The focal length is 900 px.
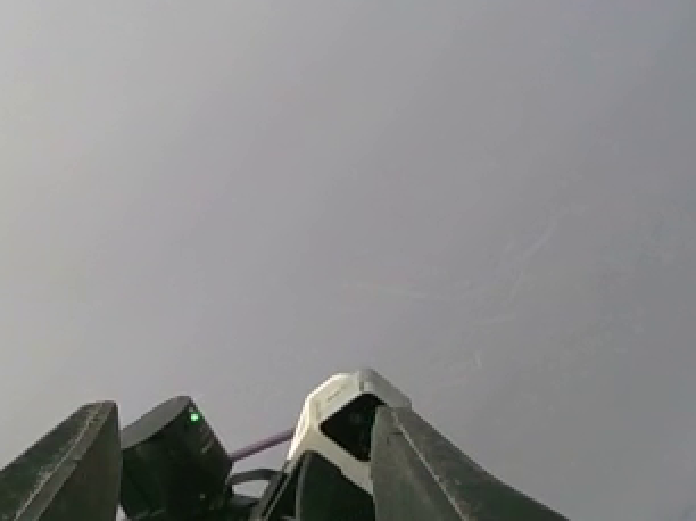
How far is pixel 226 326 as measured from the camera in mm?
887

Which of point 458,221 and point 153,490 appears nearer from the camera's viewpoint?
point 153,490

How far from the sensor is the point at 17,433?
882 mm

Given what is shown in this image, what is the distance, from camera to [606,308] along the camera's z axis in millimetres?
915

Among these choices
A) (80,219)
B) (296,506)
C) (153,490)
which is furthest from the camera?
(80,219)

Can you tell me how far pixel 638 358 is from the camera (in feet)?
3.03

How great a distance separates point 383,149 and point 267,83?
128 mm

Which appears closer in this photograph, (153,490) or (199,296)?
(153,490)

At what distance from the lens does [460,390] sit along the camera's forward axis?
913 millimetres

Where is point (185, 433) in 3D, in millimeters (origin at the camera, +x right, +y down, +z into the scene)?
(-96, 103, 519)

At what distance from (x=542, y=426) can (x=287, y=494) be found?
51.3cm

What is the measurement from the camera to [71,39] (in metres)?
0.84

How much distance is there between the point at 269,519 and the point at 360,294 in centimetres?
45.1

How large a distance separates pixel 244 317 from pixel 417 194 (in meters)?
0.21

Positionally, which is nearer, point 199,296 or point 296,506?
point 296,506

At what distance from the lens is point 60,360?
0.88 m

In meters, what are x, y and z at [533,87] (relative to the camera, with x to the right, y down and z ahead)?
(0.175, -0.164, 0.885)

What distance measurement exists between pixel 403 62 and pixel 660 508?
524 mm

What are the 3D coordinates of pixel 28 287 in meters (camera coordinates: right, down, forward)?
(-0.319, 0.027, 0.866)

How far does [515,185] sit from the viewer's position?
0.89m

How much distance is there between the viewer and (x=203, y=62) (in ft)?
2.81

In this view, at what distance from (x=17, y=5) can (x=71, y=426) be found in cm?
80.7

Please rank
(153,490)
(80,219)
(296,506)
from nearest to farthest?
(296,506), (153,490), (80,219)
